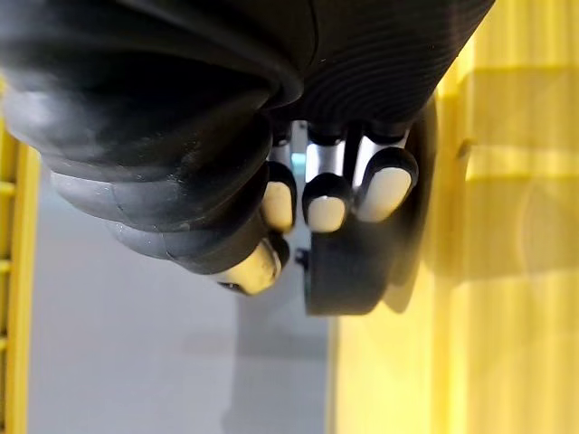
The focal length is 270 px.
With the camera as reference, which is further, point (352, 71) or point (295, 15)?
point (352, 71)

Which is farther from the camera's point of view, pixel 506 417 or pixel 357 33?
pixel 506 417

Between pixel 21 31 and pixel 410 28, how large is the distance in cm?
7.3

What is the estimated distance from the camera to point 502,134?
12.2 cm

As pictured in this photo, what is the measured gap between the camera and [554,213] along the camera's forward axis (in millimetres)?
120

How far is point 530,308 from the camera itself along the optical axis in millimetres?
122

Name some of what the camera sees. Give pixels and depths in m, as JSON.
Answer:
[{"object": "housing", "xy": [348, 272], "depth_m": 0.153}]

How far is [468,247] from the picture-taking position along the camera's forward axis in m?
0.120

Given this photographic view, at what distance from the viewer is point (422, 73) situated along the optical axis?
0.247 feet

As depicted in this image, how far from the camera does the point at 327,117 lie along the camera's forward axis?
3.64 inches

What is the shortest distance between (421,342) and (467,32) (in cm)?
13.7

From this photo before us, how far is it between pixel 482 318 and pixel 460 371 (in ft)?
0.086

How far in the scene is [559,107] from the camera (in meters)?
0.121

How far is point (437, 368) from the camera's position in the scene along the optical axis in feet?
0.437

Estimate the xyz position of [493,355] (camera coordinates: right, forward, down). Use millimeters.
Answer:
(94, 120, 56)

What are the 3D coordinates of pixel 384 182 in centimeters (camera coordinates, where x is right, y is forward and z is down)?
(4.1, 10.8, -1.9)

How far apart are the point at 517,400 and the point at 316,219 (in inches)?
4.73

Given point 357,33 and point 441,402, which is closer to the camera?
point 357,33
